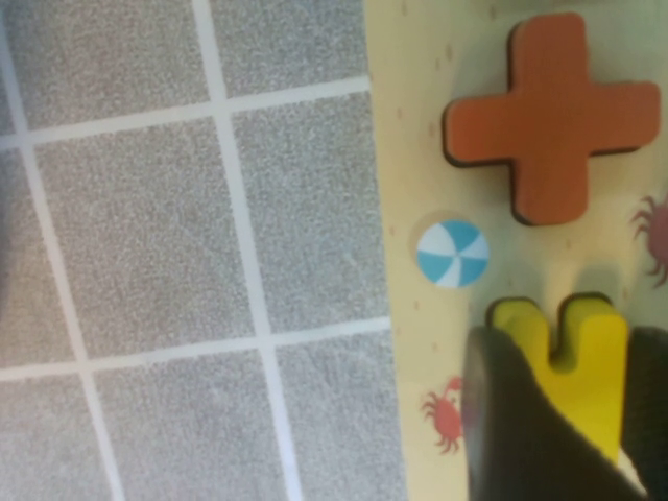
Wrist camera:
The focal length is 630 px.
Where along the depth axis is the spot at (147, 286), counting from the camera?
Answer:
131 mm.
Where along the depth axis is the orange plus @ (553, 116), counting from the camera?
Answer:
108 mm.
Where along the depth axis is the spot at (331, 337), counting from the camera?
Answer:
131 mm.
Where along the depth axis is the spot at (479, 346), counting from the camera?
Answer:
107 mm.
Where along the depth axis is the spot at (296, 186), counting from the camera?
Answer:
125 mm.
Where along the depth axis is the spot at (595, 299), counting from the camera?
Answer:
119 mm.
